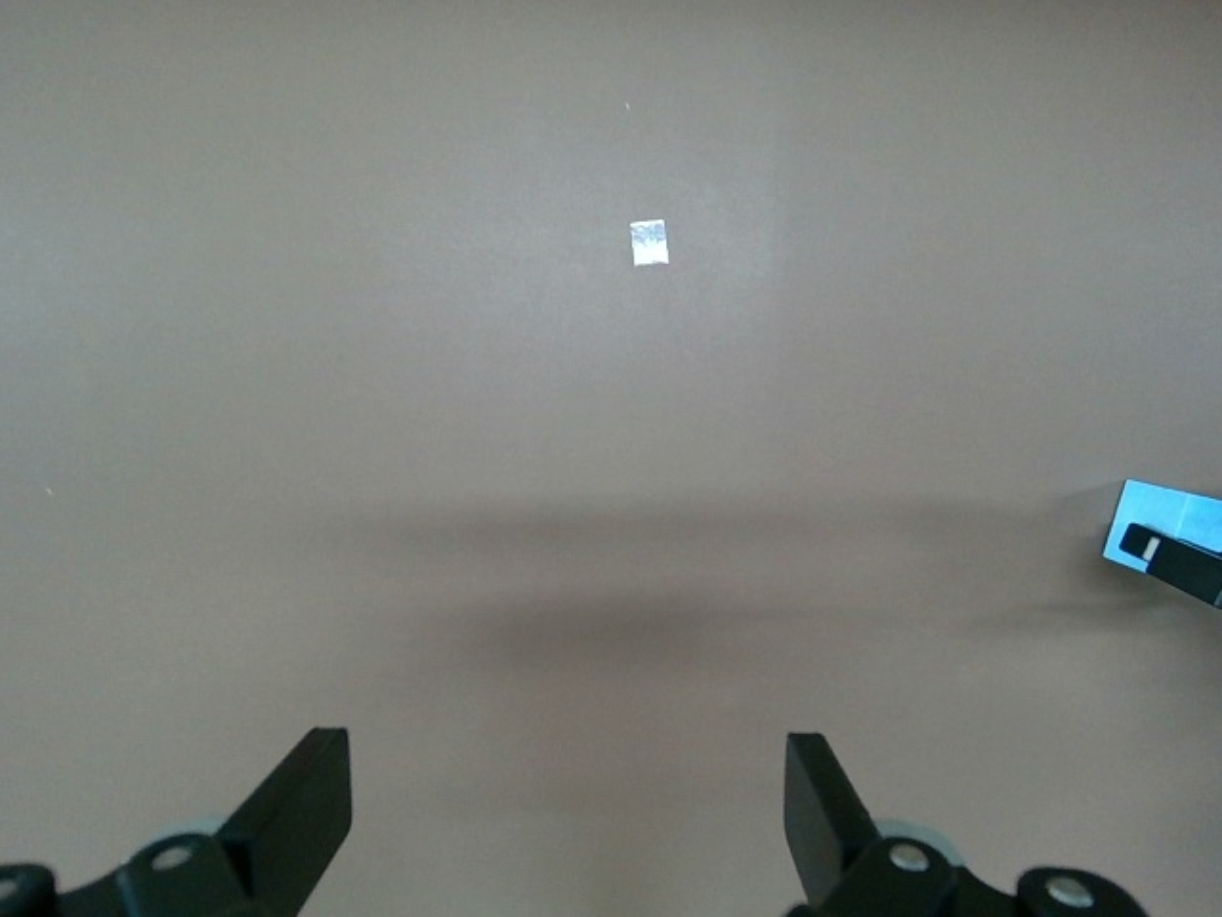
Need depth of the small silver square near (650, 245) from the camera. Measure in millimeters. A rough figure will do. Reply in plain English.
The distance from the camera to the small silver square near (650, 245) is 517 millimeters.

